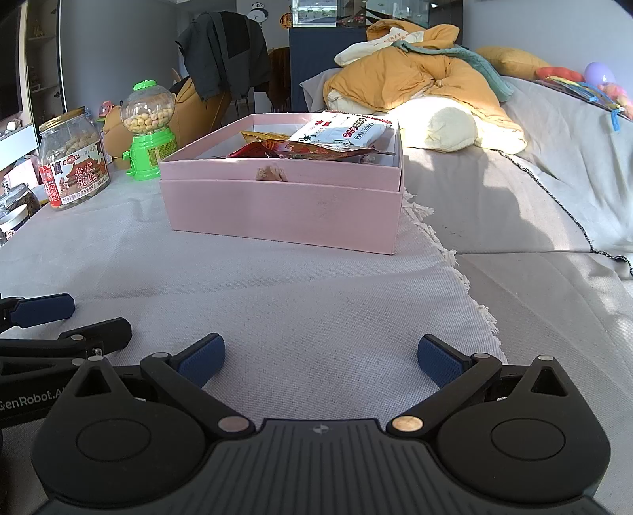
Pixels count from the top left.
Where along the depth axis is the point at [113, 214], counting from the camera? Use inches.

11.3 inches

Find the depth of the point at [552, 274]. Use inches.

12.5 inches

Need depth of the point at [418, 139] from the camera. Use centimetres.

67.2 centimetres

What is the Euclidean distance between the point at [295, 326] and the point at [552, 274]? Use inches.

14.6 inches

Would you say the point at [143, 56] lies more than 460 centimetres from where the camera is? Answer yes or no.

no

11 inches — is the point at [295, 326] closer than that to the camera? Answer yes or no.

yes

